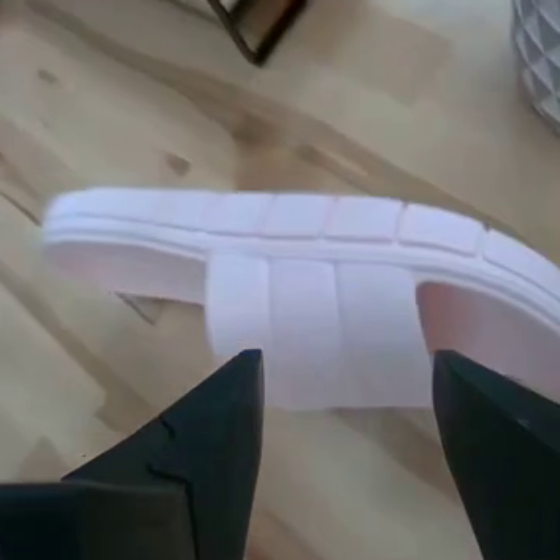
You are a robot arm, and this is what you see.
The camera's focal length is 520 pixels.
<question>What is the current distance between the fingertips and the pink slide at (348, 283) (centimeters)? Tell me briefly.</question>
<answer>The fingertips are 5.3 centimetres from the pink slide at (348, 283).</answer>
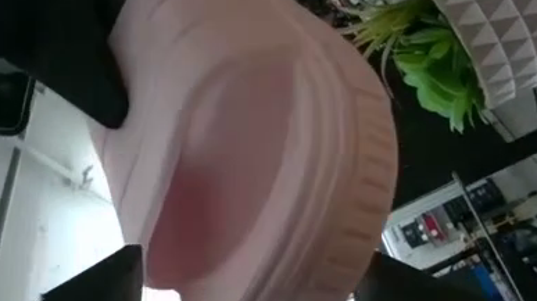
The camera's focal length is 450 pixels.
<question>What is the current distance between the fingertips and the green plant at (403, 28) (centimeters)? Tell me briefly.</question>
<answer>The fingertips are 33.1 centimetres from the green plant at (403, 28).</answer>
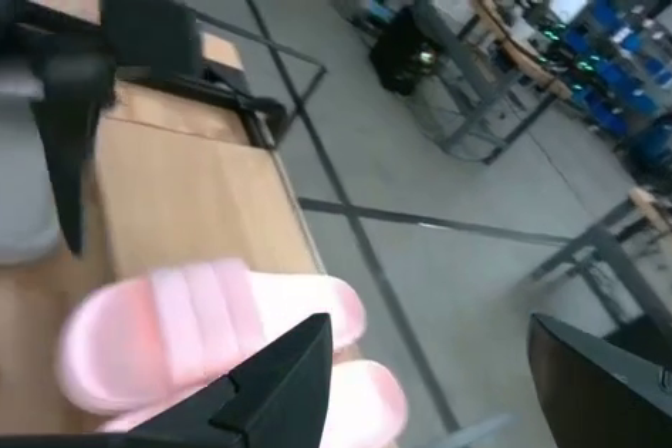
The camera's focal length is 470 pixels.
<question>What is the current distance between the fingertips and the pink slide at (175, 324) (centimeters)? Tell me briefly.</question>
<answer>The fingertips are 25.7 centimetres from the pink slide at (175, 324).</answer>
